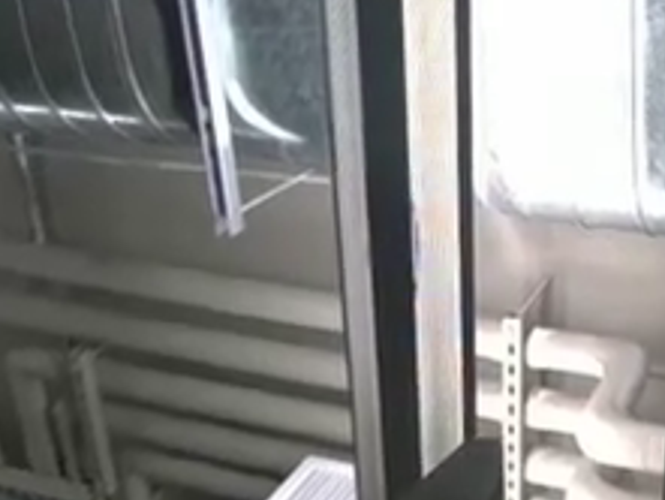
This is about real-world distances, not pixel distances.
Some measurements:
Q: Please compute the straight-line distance between the spot at [70, 408] and the spot at [88, 242]. Tell me briefly.
A: I get 52 centimeters.
Q: Please compute the straight-line distance between the spot at [55, 25] and the spot at [233, 350]. Tell me briefly.
A: I get 122 centimeters.
Q: Please compute the straight-line distance between the spot at [88, 396] and the spot at [157, 305]. Tell me briefly.
A: I get 38 centimeters.
Q: Which object, the spot at [528, 359] or the spot at [88, 242], has more distance to the camera? Tell me briefly.
A: I think the spot at [88, 242].
